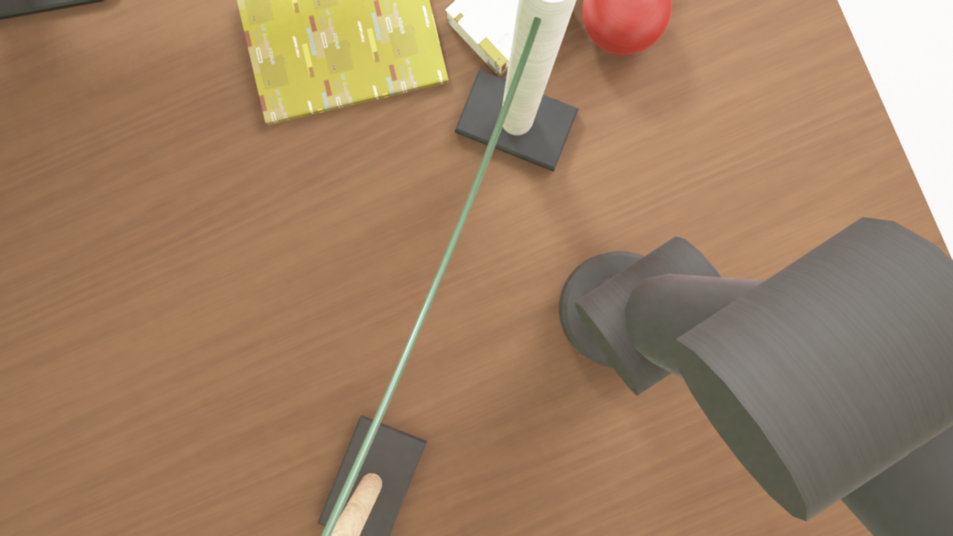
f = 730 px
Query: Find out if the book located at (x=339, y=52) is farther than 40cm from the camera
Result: yes
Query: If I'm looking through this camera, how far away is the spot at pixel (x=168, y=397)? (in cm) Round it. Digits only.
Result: 67
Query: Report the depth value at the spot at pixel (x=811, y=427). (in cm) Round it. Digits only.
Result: 24
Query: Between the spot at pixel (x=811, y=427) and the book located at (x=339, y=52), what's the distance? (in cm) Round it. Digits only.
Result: 55
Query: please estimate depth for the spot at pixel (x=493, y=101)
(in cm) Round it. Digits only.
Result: 66
